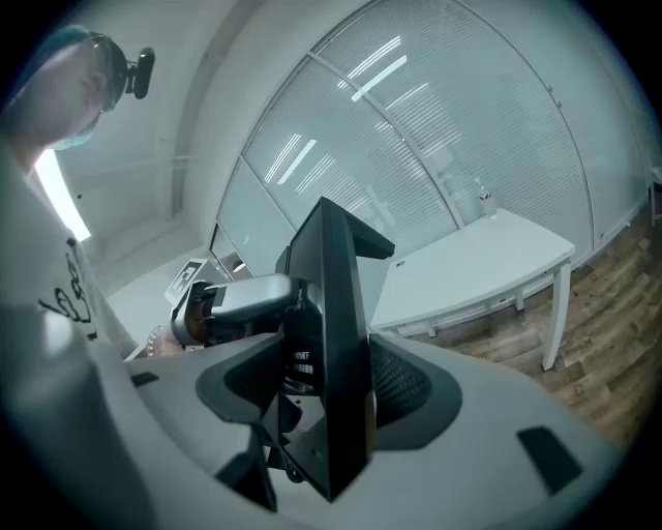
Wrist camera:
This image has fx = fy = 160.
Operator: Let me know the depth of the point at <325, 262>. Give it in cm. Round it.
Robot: Close to 11 cm.
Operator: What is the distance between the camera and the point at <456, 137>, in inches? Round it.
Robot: About 24 in.
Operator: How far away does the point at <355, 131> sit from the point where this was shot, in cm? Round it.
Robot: Its depth is about 85 cm.
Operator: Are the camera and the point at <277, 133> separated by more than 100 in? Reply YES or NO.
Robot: NO
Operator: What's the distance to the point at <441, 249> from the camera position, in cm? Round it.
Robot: Looks like 78 cm.
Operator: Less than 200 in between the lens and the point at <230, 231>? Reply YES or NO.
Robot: YES
